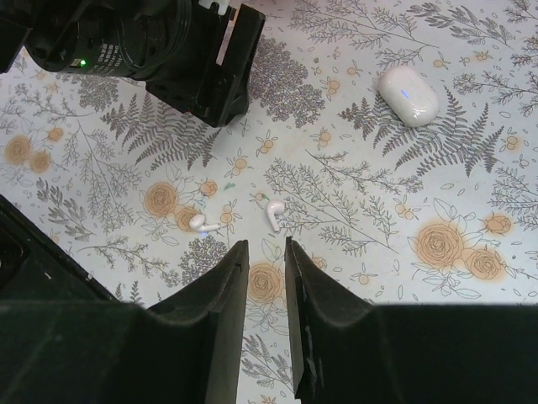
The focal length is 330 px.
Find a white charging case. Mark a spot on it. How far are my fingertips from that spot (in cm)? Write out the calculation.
Where the fingertips would meet: pixel (266, 248), depth ~ 14.9 cm
White charging case: pixel (402, 87), depth ~ 32.0 cm
Forward = object depth - fingertip depth = 32.0 - 14.9 = 17.1 cm
Right of the fingertips ~ 13.1 cm
Down from the fingertips ~ -13.4 cm
Distance = sqrt(forward**2 + right**2 + down**2) = sqrt(17.1**2 + 13.1**2 + (-13.4)**2) = 25.4 cm
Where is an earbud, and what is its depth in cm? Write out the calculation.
Pixel: (275, 208)
Edges: (275, 200), (275, 231)
Size in the image = 231 - 200 = 31 px
Actual size ~ 3.2 cm
Distance = focal length * actual size / size in the image = 330 * 3.2 / 31 = 34.1 cm
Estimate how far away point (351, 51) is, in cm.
36.2
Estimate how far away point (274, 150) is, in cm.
35.6
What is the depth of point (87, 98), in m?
0.414
